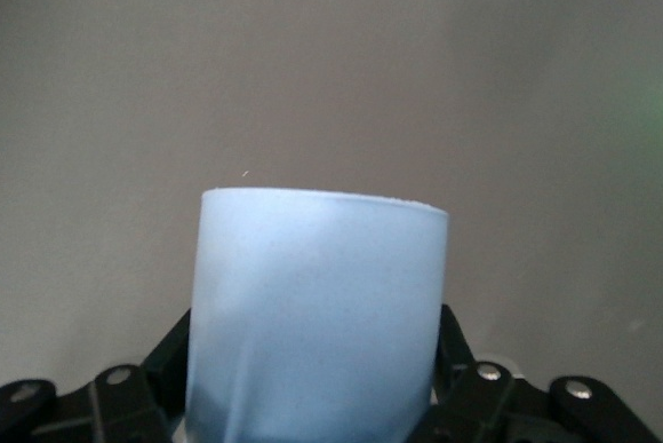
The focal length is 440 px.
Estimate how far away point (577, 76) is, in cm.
49.8
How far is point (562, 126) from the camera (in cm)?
50.6
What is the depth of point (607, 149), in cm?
51.5
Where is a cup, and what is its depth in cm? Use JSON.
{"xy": [317, 301], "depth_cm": 10.4}
